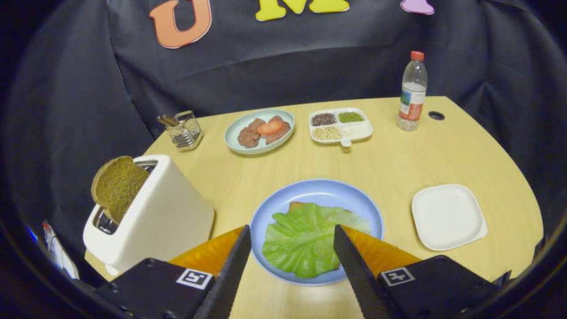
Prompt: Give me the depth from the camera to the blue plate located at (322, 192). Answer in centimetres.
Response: approx. 33.3 cm

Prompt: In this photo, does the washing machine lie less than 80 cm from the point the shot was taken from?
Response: no washing machine visible

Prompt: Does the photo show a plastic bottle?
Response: yes

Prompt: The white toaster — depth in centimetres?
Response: approx. 19.5 cm

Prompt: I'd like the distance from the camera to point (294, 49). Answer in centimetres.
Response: approx. 60.9 cm

